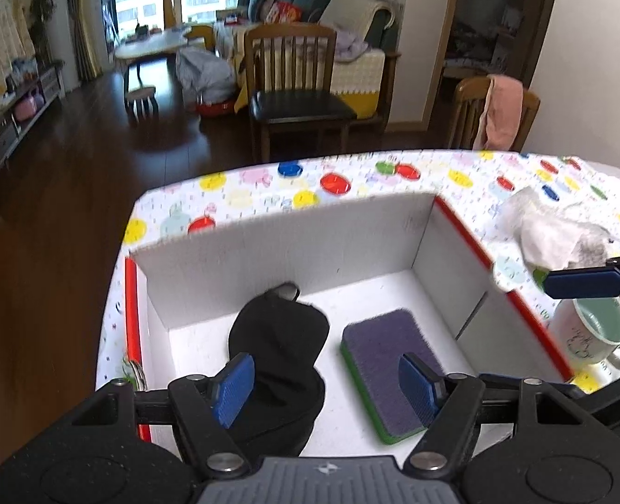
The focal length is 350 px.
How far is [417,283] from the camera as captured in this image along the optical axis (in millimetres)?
361

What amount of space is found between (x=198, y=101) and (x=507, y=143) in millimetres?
1928

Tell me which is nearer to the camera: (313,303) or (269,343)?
(269,343)

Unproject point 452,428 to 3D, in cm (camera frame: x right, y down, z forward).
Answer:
(3.2, 3.9, 6.6)

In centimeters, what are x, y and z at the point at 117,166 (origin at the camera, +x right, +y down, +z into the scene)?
(-116.2, -53.0, 182.9)

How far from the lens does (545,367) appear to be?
7.85 inches

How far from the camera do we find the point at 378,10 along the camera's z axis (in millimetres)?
1552

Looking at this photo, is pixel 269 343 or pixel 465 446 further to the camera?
pixel 269 343

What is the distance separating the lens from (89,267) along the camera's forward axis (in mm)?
1279

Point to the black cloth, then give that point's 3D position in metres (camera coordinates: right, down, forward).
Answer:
[279,333], at (-0.026, 0.068, 0.286)

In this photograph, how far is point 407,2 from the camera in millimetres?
1543

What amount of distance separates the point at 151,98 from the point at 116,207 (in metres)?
1.364

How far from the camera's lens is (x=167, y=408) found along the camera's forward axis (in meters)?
0.086

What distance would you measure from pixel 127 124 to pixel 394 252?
257.9 centimetres

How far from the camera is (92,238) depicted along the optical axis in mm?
1400

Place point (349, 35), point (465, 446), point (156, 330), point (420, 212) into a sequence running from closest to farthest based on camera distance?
point (465, 446) → point (156, 330) → point (420, 212) → point (349, 35)

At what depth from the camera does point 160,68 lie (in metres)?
3.160

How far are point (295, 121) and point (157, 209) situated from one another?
102.9 cm

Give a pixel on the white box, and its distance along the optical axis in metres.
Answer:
[284,241], 0.290 metres
